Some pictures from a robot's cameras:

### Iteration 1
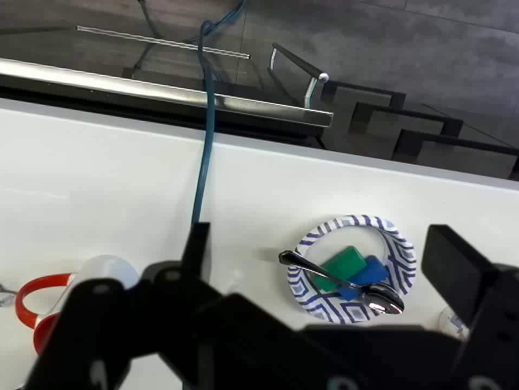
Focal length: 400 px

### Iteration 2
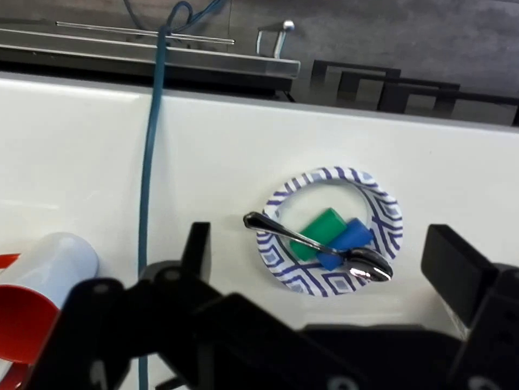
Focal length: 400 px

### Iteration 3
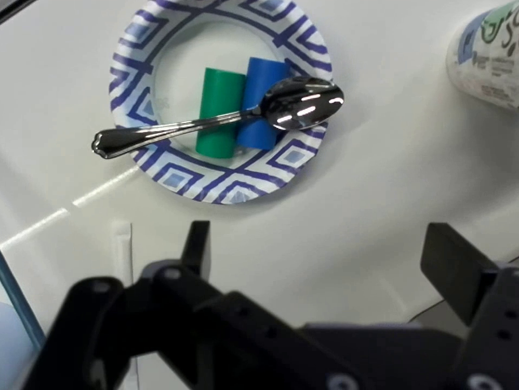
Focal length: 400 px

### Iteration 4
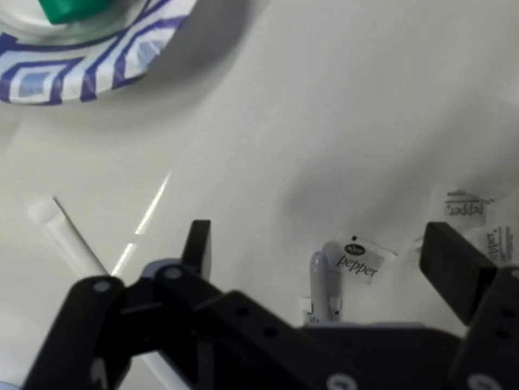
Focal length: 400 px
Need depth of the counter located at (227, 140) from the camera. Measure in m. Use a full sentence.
From the viewpoint of this photo, the counter located at (227, 140) is 0.207 metres away.

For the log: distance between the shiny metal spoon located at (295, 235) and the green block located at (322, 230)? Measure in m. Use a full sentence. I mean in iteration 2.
The segment joining the shiny metal spoon located at (295, 235) and the green block located at (322, 230) has a length of 0.035 metres.

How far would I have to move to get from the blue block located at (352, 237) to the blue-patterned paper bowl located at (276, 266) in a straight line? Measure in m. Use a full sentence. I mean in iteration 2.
distance from the blue block located at (352, 237) to the blue-patterned paper bowl located at (276, 266) is roughly 0.086 metres

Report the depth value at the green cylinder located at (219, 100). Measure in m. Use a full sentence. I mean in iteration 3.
The camera's distance to the green cylinder located at (219, 100) comes out to 0.274 metres.

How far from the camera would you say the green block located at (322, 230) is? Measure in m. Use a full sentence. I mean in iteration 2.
Seen from the camera, the green block located at (322, 230) lies at a depth of 0.424 metres.

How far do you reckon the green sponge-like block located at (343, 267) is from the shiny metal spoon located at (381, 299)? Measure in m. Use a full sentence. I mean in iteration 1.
The vector from the green sponge-like block located at (343, 267) to the shiny metal spoon located at (381, 299) has a length of 0.057 metres.

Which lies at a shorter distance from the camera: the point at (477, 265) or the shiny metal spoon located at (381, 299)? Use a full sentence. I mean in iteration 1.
Comparing the point at (477, 265) with the shiny metal spoon located at (381, 299), the nearer to the camera is the point at (477, 265).

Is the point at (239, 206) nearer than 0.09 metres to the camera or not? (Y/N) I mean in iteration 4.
N

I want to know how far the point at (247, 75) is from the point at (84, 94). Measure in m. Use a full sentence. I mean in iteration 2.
Between the point at (247, 75) and the point at (84, 94), the distance is 0.169 metres.

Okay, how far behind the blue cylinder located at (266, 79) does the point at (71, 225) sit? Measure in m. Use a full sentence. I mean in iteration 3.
Compared with the blue cylinder located at (266, 79), the point at (71, 225) is farther from the lens by 0.053 metres.

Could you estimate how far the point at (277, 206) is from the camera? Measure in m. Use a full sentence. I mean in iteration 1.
The depth of the point at (277, 206) is 0.468 metres.

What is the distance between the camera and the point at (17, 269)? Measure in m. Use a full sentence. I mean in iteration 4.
Relative to the camera, the point at (17, 269) sits at a depth of 0.221 metres.

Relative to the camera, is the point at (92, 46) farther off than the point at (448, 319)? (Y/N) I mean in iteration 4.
N

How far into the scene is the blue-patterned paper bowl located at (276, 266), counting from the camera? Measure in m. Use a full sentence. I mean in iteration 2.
The blue-patterned paper bowl located at (276, 266) lies at roughly 0.426 metres from the camera.

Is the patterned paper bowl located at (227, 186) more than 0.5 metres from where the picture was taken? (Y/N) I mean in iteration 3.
N

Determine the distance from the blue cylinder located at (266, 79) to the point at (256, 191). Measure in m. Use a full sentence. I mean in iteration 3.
Measured in 3D, the distance from the blue cylinder located at (266, 79) to the point at (256, 191) is 0.078 metres.

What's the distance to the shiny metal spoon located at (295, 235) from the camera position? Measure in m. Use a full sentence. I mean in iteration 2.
The scene depth at the shiny metal spoon located at (295, 235) is 0.408 metres.

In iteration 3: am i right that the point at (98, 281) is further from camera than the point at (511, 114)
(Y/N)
N

